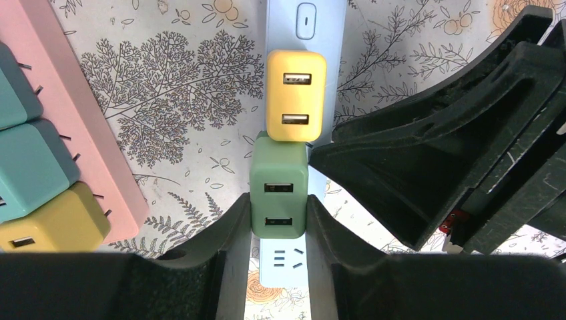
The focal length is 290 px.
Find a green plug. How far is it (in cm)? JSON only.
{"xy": [279, 175], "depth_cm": 12.1}
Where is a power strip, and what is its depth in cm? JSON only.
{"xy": [334, 30], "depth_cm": 16.0}
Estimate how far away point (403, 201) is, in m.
0.14
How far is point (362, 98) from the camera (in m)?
0.20
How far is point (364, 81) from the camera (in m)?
0.20
